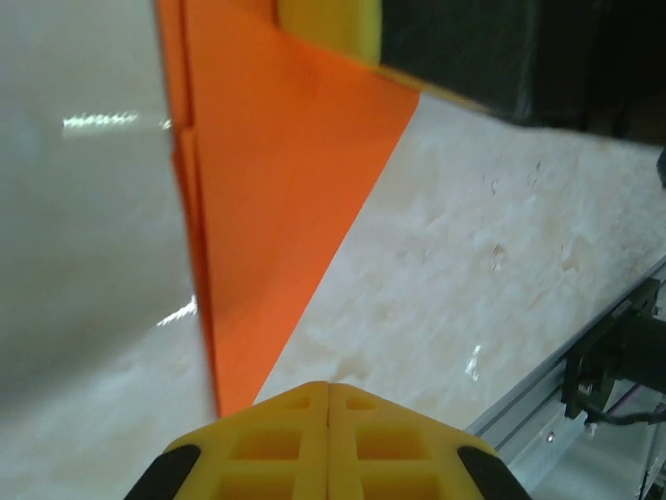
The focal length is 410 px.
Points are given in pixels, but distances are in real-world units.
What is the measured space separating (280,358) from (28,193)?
0.09m

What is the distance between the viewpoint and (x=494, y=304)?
0.754 feet

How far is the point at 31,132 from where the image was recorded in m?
0.09

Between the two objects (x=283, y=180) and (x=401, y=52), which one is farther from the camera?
(x=283, y=180)

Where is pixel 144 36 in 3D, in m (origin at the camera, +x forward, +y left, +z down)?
(0.094, 0.042, -0.050)

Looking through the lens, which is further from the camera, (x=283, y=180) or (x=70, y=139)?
(x=283, y=180)

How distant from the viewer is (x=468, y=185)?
18.8 cm

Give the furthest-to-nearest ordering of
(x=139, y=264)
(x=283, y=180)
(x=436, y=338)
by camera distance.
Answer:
1. (x=436, y=338)
2. (x=283, y=180)
3. (x=139, y=264)

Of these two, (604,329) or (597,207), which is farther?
(604,329)

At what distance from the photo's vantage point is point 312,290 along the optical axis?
0.14 meters

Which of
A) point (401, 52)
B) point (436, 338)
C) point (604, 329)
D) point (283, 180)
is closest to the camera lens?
point (401, 52)

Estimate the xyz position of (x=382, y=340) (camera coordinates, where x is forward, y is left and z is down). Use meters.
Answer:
(0.174, -0.024, 0.037)

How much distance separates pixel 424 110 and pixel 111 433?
150 mm

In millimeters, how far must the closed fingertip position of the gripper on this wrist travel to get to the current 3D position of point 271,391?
55

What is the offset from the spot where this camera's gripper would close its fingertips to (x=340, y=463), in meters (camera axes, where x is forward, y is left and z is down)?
(-0.034, -0.001, -0.003)

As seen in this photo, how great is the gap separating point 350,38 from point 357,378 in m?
0.13

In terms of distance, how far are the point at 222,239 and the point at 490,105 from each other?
3.02 inches

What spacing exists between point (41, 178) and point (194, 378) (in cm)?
6.8

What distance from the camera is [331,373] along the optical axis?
16.0cm

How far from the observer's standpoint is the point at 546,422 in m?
0.33

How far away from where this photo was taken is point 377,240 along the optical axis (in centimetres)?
15.8

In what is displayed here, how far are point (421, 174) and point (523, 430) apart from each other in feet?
0.80

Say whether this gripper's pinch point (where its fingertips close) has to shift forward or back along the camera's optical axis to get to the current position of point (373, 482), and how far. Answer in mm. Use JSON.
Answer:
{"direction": "back", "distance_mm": 36}

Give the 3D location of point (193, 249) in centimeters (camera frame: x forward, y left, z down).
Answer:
(11.4, 3.7, -0.1)

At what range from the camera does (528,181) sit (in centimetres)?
22.2

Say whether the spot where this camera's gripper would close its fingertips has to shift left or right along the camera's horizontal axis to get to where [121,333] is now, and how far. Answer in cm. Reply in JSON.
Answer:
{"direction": "left", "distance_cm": 5.5}

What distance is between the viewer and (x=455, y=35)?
7.8 cm
